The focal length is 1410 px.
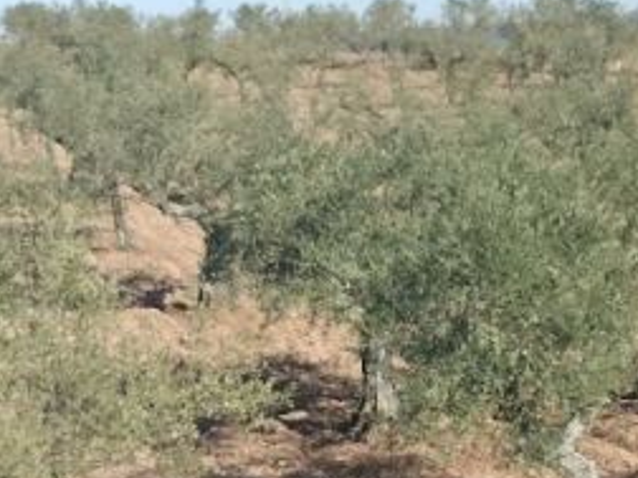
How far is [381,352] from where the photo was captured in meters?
26.7

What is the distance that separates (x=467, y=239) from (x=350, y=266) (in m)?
2.13

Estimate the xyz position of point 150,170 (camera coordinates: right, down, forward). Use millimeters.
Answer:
(-3849, -1646, 35360)

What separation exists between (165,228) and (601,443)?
25264mm

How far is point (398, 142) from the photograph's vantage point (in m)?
25.9

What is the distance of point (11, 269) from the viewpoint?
67.9 ft

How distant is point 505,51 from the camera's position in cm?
7483

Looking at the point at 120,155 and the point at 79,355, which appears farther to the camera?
the point at 120,155

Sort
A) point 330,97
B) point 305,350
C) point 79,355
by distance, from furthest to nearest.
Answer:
point 330,97
point 305,350
point 79,355

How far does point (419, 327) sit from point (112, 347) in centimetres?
433

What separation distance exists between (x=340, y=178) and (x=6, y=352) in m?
9.59

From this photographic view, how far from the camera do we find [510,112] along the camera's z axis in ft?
124

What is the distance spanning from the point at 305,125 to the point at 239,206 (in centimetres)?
991

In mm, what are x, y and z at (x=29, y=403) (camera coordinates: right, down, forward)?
(-3151, 1849, 17085)

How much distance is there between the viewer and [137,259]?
4316 centimetres

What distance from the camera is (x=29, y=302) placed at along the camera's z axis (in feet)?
65.1

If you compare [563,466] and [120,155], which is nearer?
[563,466]

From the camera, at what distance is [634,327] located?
2010cm

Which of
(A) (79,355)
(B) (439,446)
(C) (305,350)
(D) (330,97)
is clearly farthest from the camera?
(D) (330,97)

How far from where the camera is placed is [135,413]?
17385 millimetres

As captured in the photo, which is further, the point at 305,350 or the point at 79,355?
the point at 305,350

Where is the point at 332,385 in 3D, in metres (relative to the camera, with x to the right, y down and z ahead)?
(0.37, 3.17, 31.23)

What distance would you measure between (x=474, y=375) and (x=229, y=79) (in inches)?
2487
